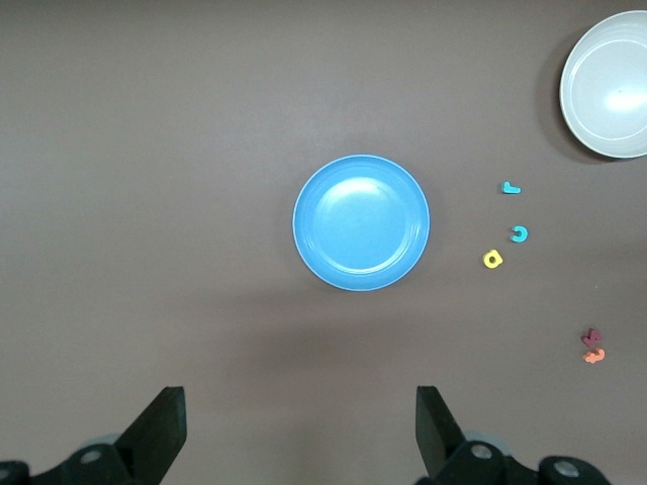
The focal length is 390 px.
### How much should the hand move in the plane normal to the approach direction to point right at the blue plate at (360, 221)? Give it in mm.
right 60mm, up 62mm

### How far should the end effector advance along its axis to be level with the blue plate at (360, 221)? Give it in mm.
428mm

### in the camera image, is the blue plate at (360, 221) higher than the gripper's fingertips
yes

